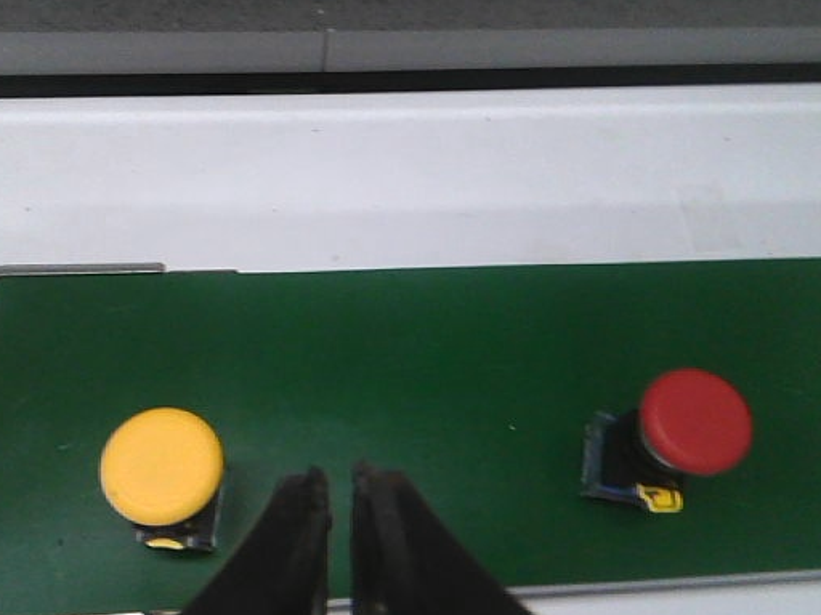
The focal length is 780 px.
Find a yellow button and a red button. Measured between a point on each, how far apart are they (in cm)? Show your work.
Yellow button: pixel (164, 455), depth ≈ 28.6 cm
Red button: pixel (695, 418), depth ≈ 29.5 cm
Difference across the image ≈ 19.7 cm
Depth difference = 29.5 - 28.6 = 0.9 cm
Total distance = √(difference across the image² + depth difference²) = √(19.7² + 0.9²) = 19.7 cm
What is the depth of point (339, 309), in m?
0.357
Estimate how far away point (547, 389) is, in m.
0.349
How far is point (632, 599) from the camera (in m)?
0.385
